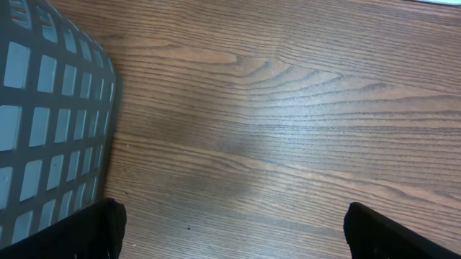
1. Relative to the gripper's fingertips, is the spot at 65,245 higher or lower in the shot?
Lower
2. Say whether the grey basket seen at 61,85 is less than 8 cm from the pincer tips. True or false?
False
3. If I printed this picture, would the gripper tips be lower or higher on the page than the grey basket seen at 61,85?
Lower
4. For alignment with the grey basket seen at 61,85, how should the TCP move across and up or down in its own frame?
Left by 12.2 cm / up by 2.7 cm
